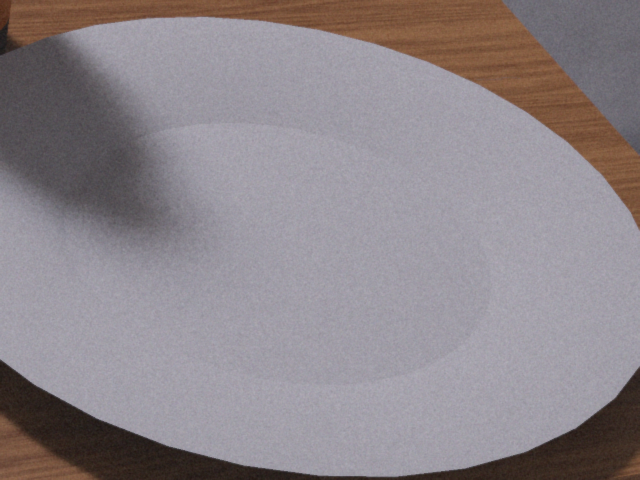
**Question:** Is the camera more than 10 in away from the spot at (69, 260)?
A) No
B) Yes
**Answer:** B)

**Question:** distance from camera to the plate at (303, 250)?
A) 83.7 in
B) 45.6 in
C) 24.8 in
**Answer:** C)

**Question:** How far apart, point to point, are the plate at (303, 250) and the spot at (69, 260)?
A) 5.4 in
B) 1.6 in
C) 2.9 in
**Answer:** C)

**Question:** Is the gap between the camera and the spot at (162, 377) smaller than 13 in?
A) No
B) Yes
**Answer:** A)

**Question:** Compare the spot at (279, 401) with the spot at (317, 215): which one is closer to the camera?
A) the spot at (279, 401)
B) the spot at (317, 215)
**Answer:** A)

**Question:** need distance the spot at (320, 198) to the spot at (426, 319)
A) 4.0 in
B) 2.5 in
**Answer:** B)

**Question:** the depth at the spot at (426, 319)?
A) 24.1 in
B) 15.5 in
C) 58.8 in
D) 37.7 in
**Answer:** A)

